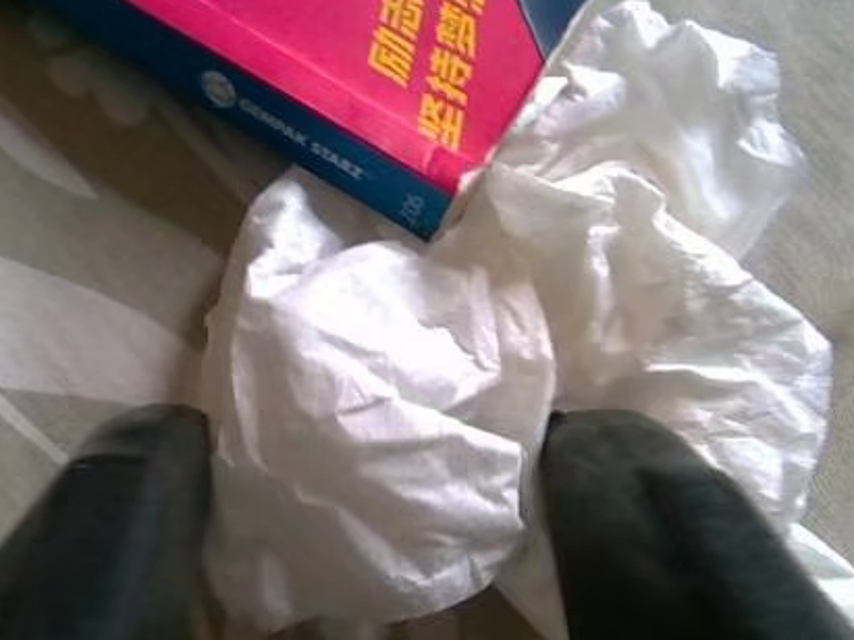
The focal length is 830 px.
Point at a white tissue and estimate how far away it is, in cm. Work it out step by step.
Pixel: (387, 377)
Edge pixels: (210, 328), (804, 321)
Apparent span = √((804 - 210)² + (328 - 321)²) = 594 px
Real span ≈ 7.5 cm
Distance from the camera = focal length × real span / apparent span = 830 × 7.5 / 594 = 10.5 cm
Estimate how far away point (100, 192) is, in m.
0.12
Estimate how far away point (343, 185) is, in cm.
10.8
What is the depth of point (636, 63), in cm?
10.2
